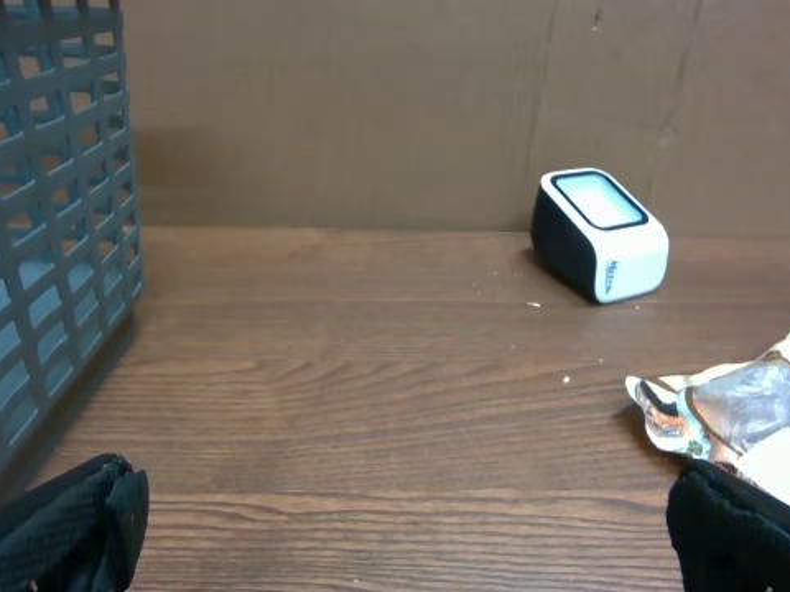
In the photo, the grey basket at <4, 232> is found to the left of the gripper.
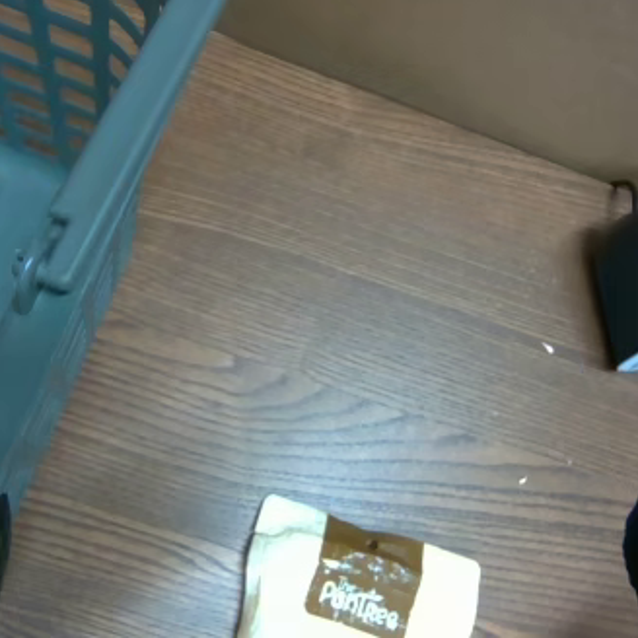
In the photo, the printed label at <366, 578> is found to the right of the gripper.
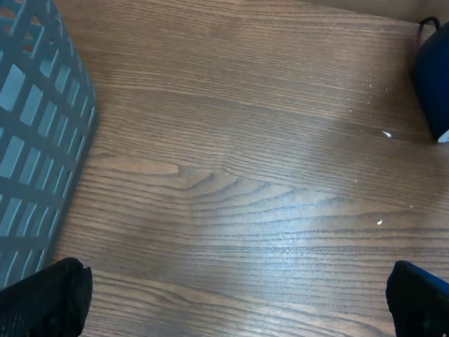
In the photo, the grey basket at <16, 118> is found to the left of the gripper.
